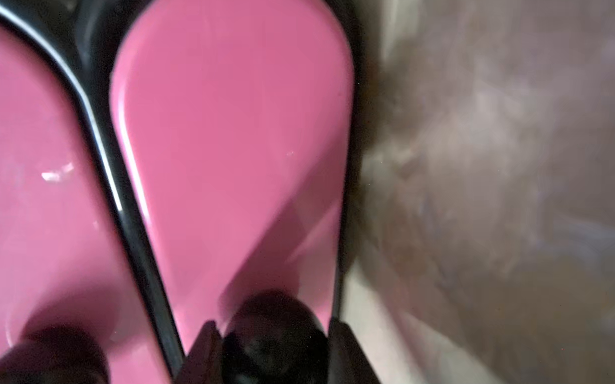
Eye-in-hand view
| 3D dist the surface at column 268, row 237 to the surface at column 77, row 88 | 54 millimeters. |
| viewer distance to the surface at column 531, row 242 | 51 millimeters. |
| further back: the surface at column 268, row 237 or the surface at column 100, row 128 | The surface at column 268, row 237. |
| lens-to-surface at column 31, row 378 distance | 76 millimeters. |
